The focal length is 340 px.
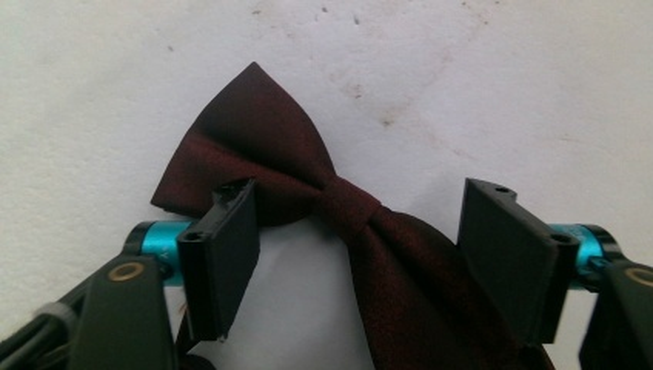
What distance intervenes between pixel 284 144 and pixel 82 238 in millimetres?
80

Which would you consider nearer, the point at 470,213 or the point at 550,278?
the point at 550,278

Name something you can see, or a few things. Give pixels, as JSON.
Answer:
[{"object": "dark red bow tie", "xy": [308, 191]}]

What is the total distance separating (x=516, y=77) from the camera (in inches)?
5.15

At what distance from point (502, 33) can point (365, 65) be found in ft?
0.193

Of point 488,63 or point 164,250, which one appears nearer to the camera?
point 164,250

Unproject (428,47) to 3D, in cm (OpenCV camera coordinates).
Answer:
(4.1, -5.6, 13.4)

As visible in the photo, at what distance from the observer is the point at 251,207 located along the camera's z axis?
0.301 feet

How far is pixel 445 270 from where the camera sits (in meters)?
0.090

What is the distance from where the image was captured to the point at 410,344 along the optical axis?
0.286ft

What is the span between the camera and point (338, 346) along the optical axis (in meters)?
0.106

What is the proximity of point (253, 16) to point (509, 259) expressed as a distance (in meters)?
0.128

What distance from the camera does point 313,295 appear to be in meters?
0.110

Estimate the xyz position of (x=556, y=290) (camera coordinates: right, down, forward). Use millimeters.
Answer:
(44, 20, 63)

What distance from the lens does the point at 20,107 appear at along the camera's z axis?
12.6 centimetres

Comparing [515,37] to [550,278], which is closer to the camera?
[550,278]

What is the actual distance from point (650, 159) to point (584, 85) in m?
0.036

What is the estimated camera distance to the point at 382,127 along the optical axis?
0.125 meters
